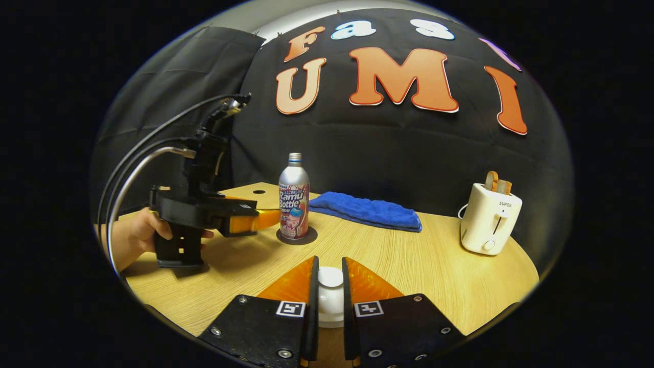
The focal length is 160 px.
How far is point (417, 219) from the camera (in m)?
0.420
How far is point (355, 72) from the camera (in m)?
0.451
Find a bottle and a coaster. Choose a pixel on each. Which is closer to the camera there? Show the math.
Bottle: at (294, 178), depth: about 29.0 cm
Coaster: at (312, 234), depth: about 36.4 cm
Compare the depths: 29.0 < 36.4
Closer: bottle
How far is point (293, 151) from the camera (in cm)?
67.3
